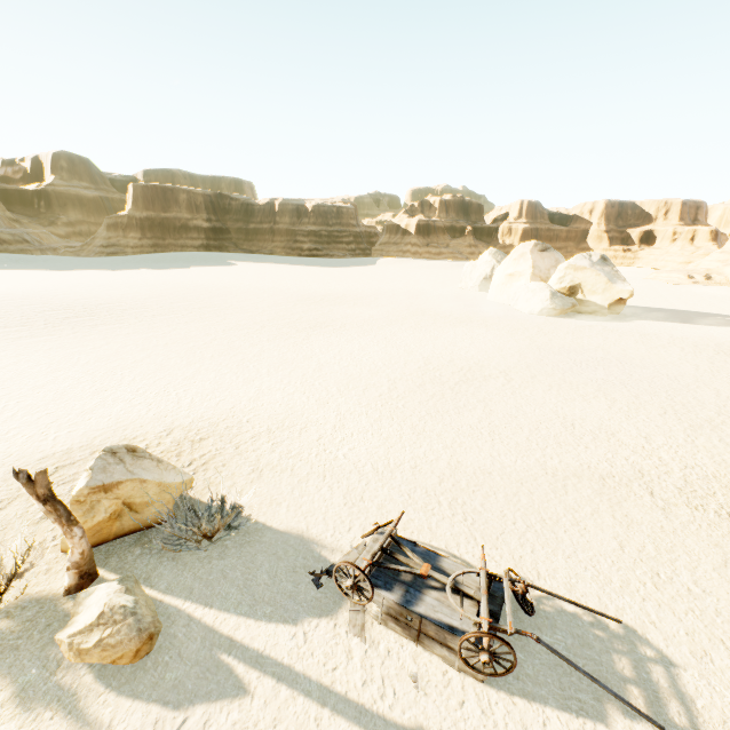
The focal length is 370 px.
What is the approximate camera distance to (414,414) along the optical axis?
12305mm

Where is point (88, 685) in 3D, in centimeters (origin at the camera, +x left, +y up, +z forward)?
(360, -418, 477)

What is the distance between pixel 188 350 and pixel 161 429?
8.31 metres

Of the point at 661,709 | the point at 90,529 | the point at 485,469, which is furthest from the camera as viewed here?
the point at 485,469

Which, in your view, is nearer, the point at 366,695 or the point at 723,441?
the point at 366,695

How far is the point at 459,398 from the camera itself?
13.6m

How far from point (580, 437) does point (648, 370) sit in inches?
366

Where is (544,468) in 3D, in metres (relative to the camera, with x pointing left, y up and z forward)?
(-4.68, -2.71, 9.57)

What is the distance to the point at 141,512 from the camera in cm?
708

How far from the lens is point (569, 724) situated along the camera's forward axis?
14.8 feet

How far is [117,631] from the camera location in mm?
4931

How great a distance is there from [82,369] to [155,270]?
46720 millimetres

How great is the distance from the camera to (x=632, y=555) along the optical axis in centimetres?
698

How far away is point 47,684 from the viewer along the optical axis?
15.7ft

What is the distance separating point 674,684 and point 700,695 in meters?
0.28

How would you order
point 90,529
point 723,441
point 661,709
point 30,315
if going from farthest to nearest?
point 30,315 → point 723,441 → point 90,529 → point 661,709

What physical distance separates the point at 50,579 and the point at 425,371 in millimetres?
13346

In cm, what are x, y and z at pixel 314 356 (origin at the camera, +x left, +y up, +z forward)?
(250, 42, 1798)

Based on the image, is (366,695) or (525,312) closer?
(366,695)

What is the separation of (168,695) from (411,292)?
3798 centimetres

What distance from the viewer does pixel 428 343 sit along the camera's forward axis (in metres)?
20.6

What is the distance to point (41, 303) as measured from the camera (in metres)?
28.9

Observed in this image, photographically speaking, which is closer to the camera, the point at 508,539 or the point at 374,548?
the point at 374,548
